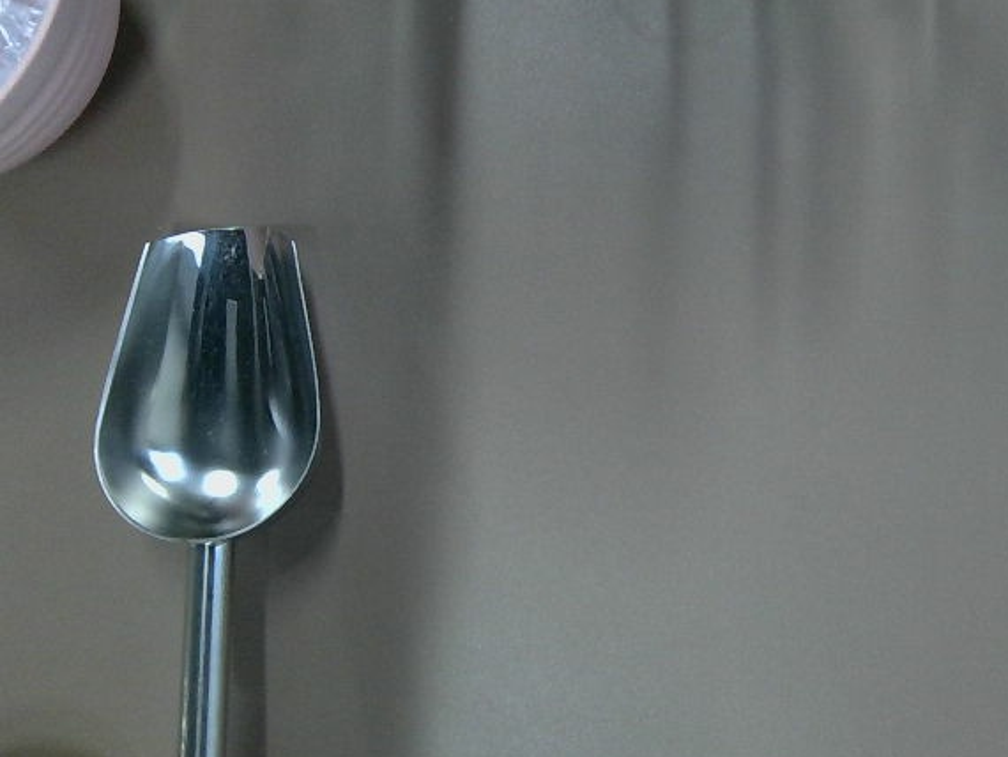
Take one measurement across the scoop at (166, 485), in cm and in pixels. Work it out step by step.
Physical size ≈ 7.9 cm
Endpoints: (96, 466), (273, 514)
Size in pixels = √((273 − 96)² + (514 − 466)²) = 183 px
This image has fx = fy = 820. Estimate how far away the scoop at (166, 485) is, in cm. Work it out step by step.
Depth = focal length × physical size / size in pixels = 820 × 7.9 / 183 = 35.4 cm
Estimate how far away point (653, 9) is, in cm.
39.7
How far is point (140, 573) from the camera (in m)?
0.391
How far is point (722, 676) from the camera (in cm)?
38.9
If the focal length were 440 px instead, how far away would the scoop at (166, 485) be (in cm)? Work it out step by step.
Depth = focal length × physical size / size in pixels = 440 × 7.9 / 183 = 19.0 cm
